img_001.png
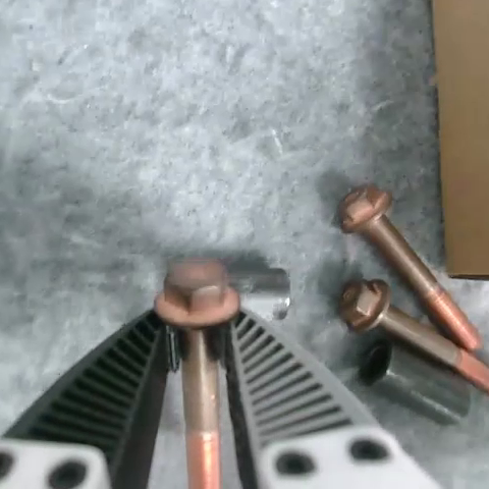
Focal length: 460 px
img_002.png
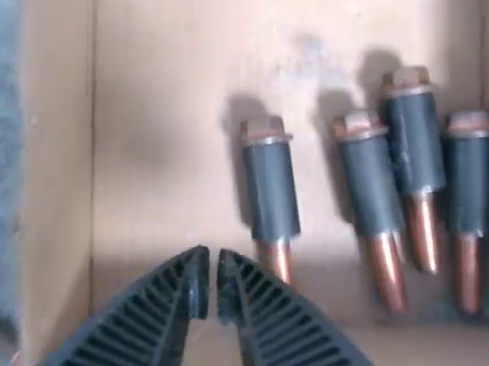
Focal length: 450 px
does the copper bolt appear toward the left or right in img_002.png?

right

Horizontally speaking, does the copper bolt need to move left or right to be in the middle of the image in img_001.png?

left

